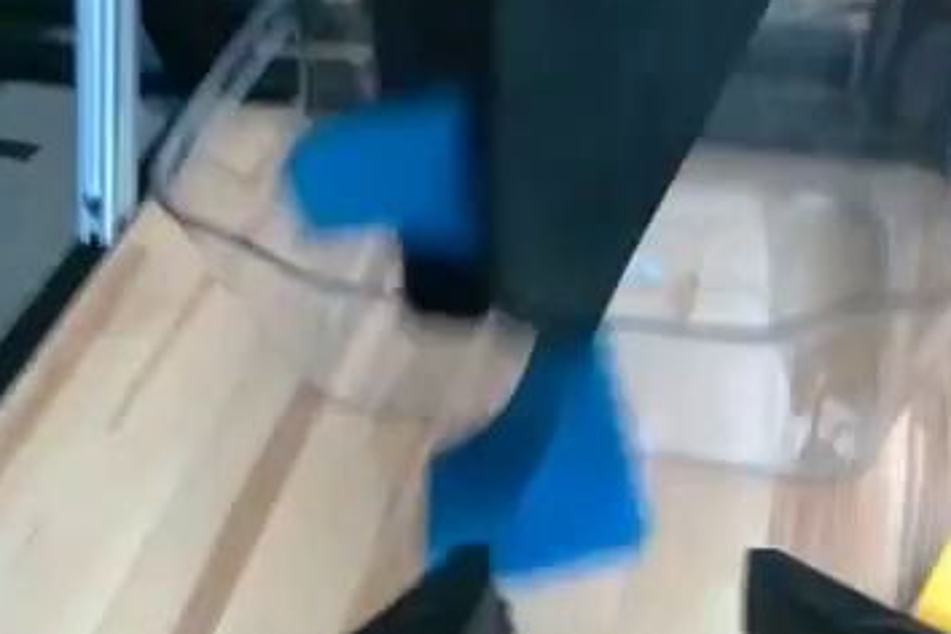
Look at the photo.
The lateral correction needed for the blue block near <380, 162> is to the left.
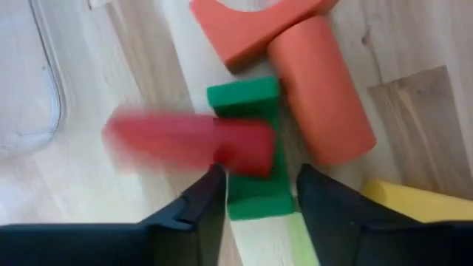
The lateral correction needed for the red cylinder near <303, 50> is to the right.
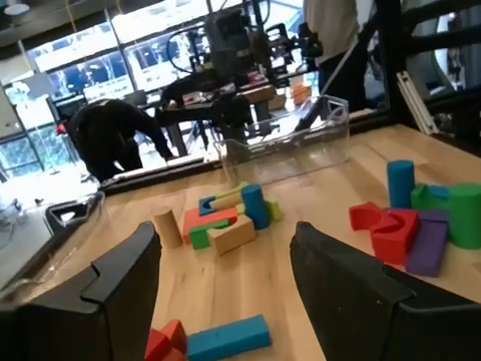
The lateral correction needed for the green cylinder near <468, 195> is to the right.
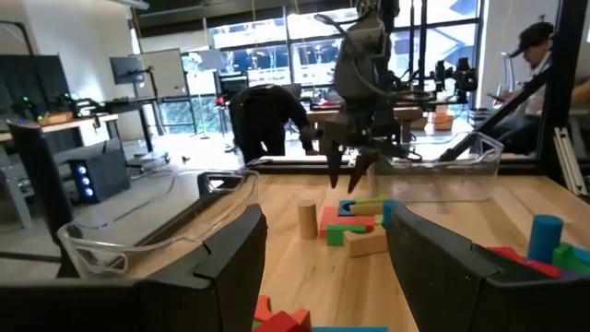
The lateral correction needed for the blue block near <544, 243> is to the right.
